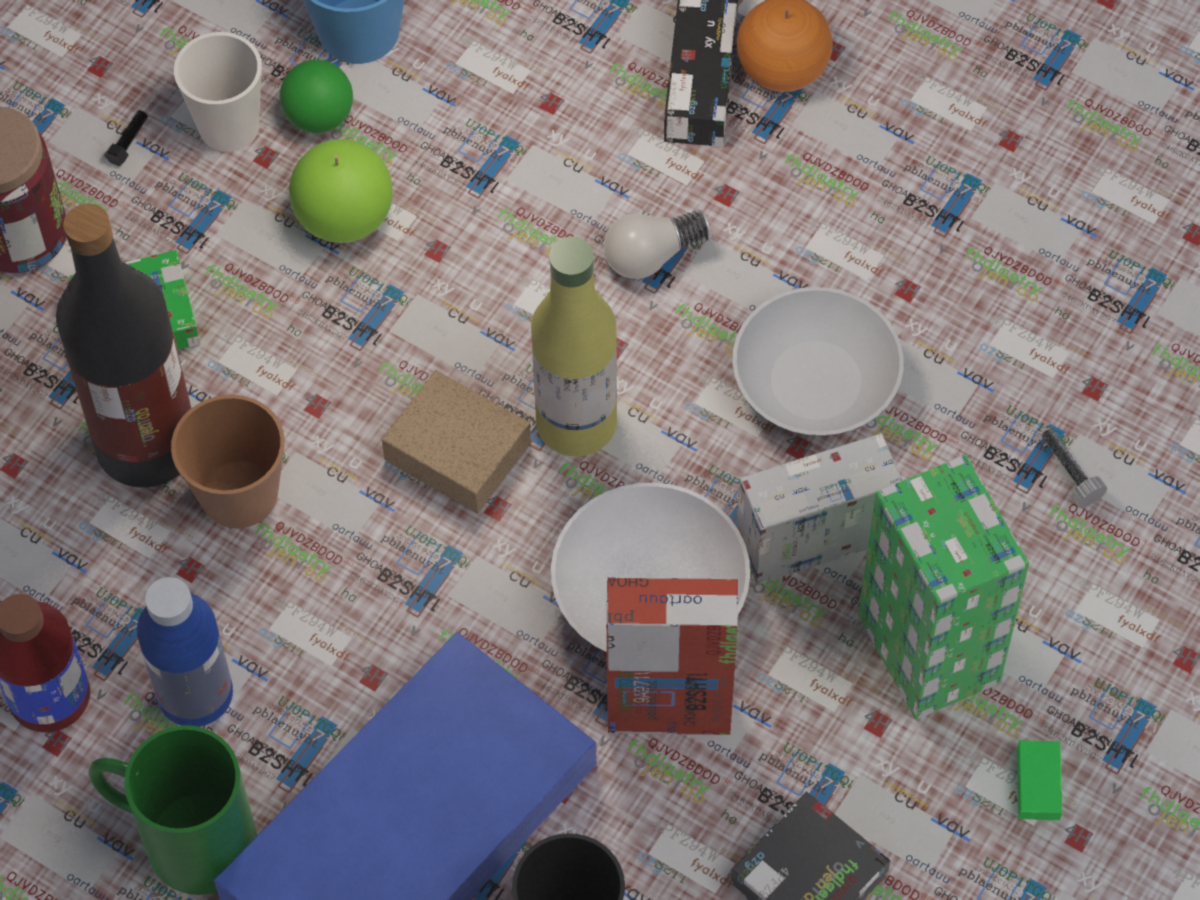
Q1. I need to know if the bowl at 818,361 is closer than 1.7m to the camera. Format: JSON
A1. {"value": false}

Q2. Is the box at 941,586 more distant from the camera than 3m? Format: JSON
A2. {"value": false}

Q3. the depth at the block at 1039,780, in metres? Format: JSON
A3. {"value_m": 2.25}

